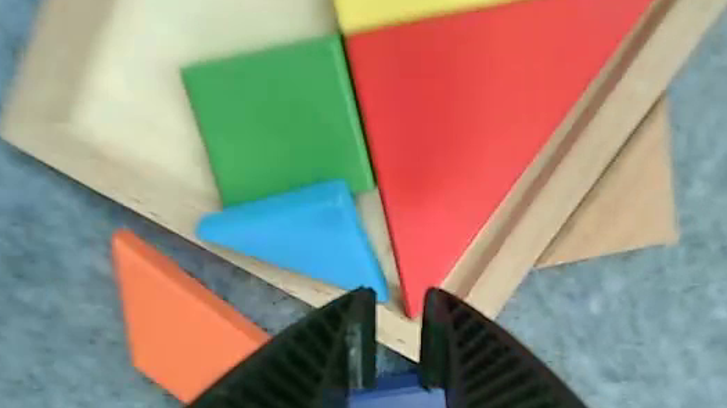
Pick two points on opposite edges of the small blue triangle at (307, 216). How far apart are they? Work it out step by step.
Real span ≈ 2.1 cm
Endpoints: (290, 268), (319, 183)
Span in pixels = √((319 - 290)² + (268 - 183)²) = 90 px
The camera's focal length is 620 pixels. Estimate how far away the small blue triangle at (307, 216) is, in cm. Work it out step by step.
Distance from the camera = focal length × real span / span in pixels = 620 × 2.1 / 90 = 14.5 cm
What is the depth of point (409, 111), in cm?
13.6
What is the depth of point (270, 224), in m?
0.137
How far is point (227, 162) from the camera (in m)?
0.139
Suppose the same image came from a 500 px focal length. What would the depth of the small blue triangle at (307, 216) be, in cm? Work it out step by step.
Distance from the camera = focal length × real span / span in pixels = 500 × 2.1 / 90 = 11.7 cm
